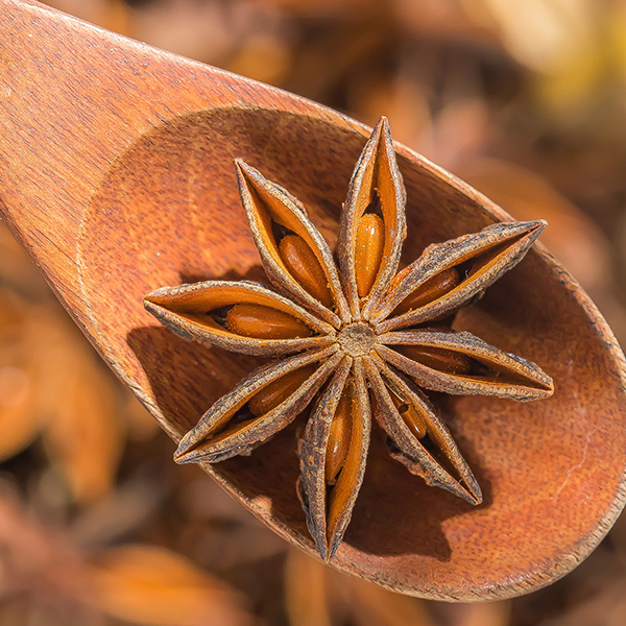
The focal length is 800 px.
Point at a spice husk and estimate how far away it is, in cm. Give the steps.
Position in the image: (352, 340)
Edge pixels: (298, 494), (389, 130)
Apparent span = sqrt((389 - 298)^2 + (494 - 130)^2) = 375 px
Actual span: about 2.5 cm
Distance = focal length * actual span / apparent span = 800 * 2.5 / 375 = 5.3 cm
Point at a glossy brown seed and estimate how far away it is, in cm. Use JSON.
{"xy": [338, 438], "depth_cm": 5.5}
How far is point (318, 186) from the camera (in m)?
0.060
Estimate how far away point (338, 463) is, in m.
0.055
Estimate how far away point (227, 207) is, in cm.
6.0
